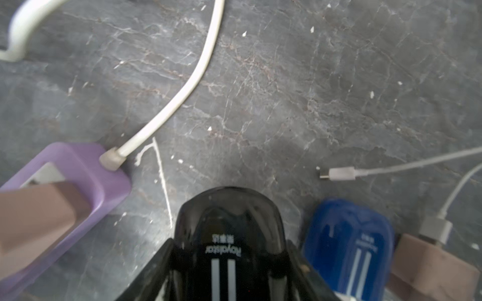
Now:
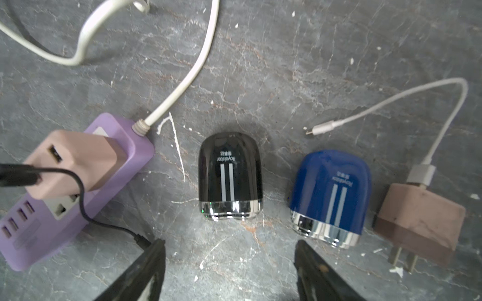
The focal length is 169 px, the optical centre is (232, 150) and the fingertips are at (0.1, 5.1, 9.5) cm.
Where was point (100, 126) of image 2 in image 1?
[50, 161]
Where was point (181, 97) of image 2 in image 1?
[169, 119]
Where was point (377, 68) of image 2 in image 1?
[397, 105]
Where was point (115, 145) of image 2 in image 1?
[72, 193]
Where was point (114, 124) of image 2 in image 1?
[72, 160]
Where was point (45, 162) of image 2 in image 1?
out of view
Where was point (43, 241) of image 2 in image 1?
out of view
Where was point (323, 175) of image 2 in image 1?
[347, 237]
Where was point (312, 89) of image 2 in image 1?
[328, 123]
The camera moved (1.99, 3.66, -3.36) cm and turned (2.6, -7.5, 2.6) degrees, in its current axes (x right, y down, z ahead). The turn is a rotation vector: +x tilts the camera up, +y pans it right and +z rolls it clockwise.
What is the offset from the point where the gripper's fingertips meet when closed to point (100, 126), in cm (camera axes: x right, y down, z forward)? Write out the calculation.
Match in image 1: (50, 161)
Lens distortion: small
Corrected for the turn = (50, 161) rotated by (-2.6, 7.5, -2.6) degrees = (92, 174)
Shift in y = 174 − 126 = 48 px
Pixels from centre = 174 − 150 = 24 px
Depth = (focal length × move down − pixels from centre × move ahead) ÷ shift = (169 × 3.66 − 24 × (-3.36)) ÷ 48 = (618.54 − (-80.64)) ÷ 48 = 699.18 ÷ 48 = 14.6 cm
Right of the camera ≈ -11.4 cm
Down from the camera ≈ -1.9 cm
From the fingertips = (right, down, depth) − fingertips = (-11.4, -1.9, 14.6) − (0.1, 5.1, 9.5) = (-11.5, -7.0, 5.1) cm
Between the fingers? no
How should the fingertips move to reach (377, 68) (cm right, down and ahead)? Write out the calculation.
Match in image 1: (397, 105)
Lens distortion: small
Corrected for the turn = (397, 105) rotated by (-2.6, 7.5, -2.6) degrees = (442, 98)
Shift in x = 442 − 377 = 65 px
Pixels from centre = 442 − 232 = 210 px
Depth = (focal length × move right − pixels from centre × move ahead) ÷ shift = (169 × 1.99 − 210 × (-3.36)) ÷ 65 = (336.31 − (-705.6)) ÷ 65 = 1041.91 ÷ 65 = 16.0 cm
Right of the camera ≈ 13.8 cm
Down from the camera ≈ -7.3 cm
From the fingertips = (right, down, depth) − fingertips = (13.8, -7.3, 16.0) − (0.1, 5.1, 9.5) = (13.7, -12.4, 6.5) cm
Between the fingers? no
